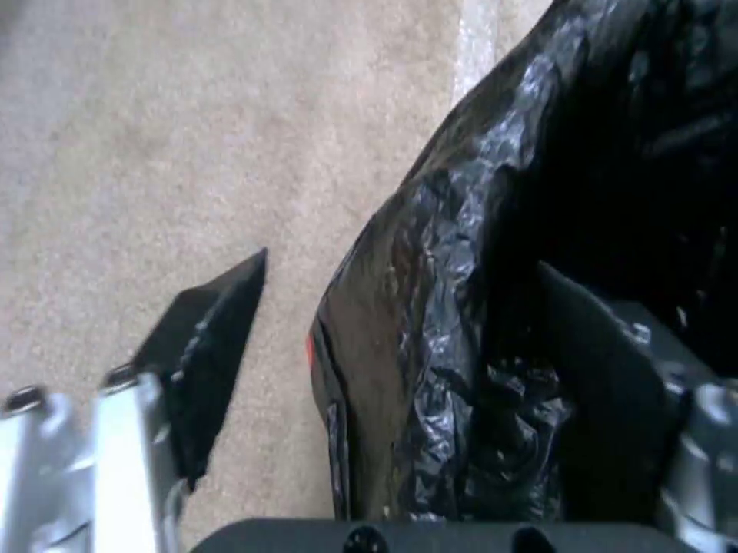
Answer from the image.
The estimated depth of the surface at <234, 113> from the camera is 394 millimeters.
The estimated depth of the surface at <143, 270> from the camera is 342 millimeters.
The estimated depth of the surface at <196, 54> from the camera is 403 millimeters.
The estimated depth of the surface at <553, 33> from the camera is 122 millimeters.
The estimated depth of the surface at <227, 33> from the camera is 415 millimeters.
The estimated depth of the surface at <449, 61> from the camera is 453 millimeters.
